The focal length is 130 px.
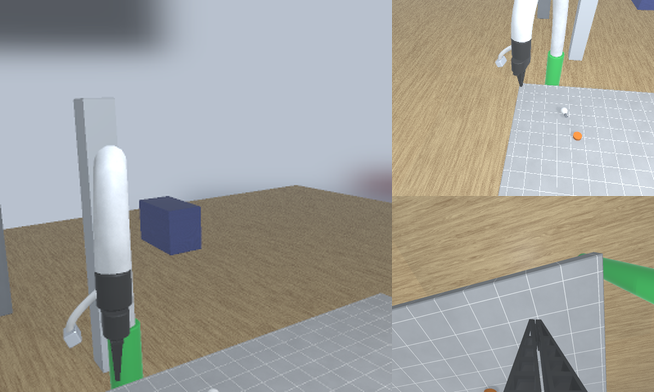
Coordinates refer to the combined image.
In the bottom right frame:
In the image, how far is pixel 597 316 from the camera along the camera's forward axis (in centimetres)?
21.3

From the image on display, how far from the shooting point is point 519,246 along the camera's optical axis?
31.59 inches

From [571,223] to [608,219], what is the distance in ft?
0.69

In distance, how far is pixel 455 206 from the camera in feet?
2.39

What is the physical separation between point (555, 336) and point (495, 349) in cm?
11.8

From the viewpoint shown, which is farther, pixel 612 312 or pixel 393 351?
pixel 612 312

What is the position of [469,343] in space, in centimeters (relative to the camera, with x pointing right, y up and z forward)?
(-10.1, -9.3, 24.0)

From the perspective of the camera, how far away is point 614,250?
0.80m

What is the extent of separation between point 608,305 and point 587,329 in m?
0.90

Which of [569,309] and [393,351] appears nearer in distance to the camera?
[569,309]

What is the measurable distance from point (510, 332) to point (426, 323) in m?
0.15

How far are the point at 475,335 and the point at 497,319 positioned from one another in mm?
57

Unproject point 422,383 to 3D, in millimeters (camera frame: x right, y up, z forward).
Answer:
(-225, -200, 288)

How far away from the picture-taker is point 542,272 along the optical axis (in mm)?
185

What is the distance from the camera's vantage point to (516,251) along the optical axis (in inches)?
32.00

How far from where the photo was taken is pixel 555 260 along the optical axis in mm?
830

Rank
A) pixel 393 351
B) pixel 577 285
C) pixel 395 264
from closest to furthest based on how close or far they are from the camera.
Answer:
pixel 577 285 < pixel 393 351 < pixel 395 264

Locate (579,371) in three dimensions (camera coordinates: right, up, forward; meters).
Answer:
(0.118, -0.164, 0.265)

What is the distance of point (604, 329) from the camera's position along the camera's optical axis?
0.22 meters

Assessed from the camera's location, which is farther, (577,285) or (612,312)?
(612,312)

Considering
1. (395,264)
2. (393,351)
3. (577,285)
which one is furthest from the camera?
(395,264)

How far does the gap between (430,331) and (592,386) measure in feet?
1.18

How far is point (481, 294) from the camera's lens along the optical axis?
0.660 ft
